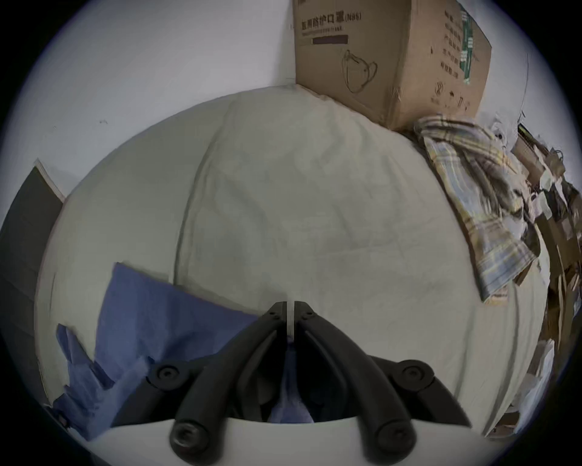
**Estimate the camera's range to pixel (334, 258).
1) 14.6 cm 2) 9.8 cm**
1

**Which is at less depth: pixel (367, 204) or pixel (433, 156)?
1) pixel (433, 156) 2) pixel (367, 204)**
2

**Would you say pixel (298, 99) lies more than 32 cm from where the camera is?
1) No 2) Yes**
2

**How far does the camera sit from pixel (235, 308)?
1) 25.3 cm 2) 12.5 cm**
2

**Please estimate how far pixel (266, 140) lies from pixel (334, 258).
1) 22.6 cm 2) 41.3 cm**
1

